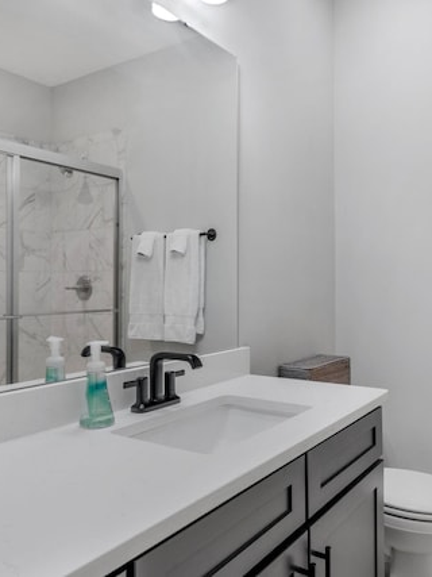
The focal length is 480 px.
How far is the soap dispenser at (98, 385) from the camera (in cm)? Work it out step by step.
Edge pixels: (97, 340), (96, 429)
Real size ≈ 20.2 cm
Size in the image = √((97 − 96)² + (429 − 340)²) = 89 px
Distance = focal length × real size / size in the image = 480 × 20.2 / 89 = 108.9 cm
